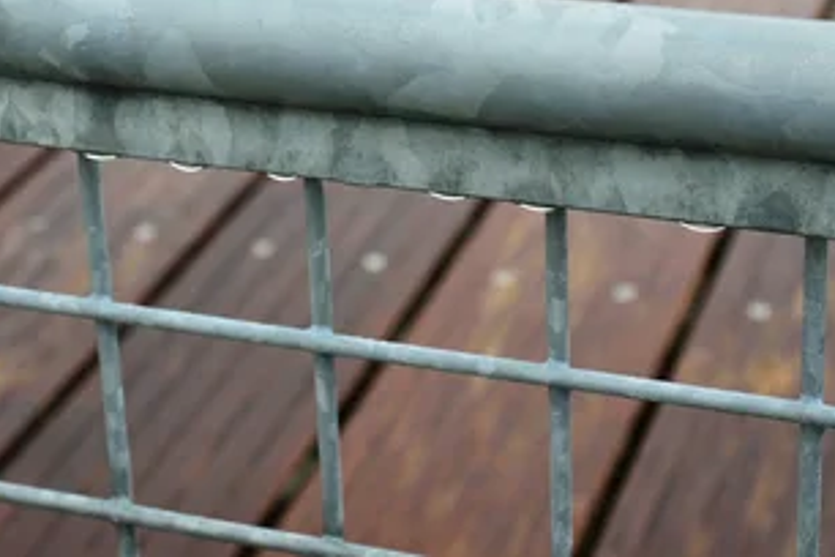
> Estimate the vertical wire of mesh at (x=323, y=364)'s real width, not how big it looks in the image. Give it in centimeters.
0.5
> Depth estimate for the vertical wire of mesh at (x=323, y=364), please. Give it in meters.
0.855
